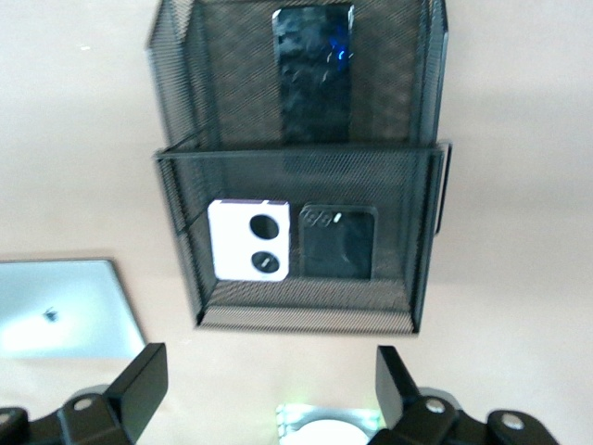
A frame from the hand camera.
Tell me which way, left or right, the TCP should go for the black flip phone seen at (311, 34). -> Right.
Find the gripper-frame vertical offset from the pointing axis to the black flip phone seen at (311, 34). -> Up: 8.5 inches.
